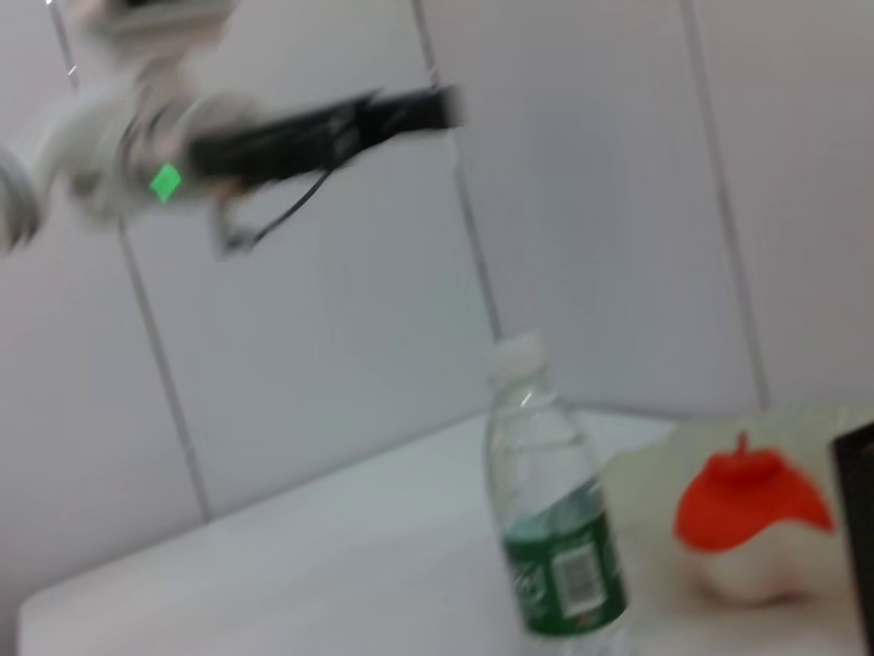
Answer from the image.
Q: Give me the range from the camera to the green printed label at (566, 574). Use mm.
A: I'd estimate 418 mm.
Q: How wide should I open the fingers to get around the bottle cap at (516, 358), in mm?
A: roughly 28 mm
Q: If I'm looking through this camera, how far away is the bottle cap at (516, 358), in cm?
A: Maybe 41.8 cm.
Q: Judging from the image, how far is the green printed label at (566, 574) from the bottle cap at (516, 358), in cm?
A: 11.1 cm or so.
